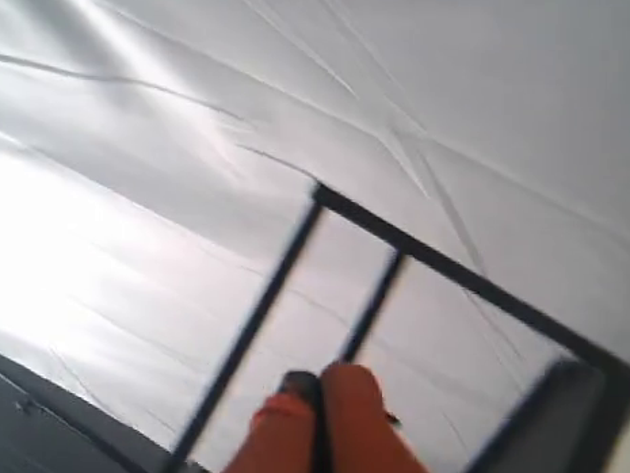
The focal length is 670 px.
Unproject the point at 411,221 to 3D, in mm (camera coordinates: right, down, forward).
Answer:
(118, -18, 813)

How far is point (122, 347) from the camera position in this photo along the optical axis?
106.9 cm

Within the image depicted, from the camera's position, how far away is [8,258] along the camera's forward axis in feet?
3.537

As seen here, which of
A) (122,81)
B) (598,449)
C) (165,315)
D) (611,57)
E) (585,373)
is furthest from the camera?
(165,315)

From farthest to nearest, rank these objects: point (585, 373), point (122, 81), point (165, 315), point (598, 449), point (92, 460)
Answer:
point (92, 460)
point (165, 315)
point (122, 81)
point (585, 373)
point (598, 449)

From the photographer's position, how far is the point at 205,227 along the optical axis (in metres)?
0.919

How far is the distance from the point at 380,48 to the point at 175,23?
0.253 metres

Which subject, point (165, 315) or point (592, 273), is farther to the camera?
point (165, 315)

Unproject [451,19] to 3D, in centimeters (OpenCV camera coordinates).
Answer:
(14.4, -22.9, 70.6)

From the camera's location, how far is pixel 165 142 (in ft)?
2.900

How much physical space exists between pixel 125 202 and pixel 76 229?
4.26 inches

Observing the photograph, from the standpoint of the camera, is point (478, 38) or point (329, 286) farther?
point (329, 286)

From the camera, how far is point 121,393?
1114mm

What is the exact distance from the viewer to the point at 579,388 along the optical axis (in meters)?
0.443

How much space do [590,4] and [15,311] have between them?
3.169 feet

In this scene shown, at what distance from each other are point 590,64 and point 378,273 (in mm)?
341

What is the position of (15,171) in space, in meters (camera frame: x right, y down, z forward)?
(-0.439, -0.095, 0.995)

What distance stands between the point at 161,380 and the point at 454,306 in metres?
0.496

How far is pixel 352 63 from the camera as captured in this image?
2.485 feet

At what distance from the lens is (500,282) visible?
0.812m

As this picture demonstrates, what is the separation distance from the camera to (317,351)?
3.048 ft

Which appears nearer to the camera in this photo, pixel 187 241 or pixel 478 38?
pixel 478 38

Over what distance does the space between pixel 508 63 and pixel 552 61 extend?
4.3 centimetres
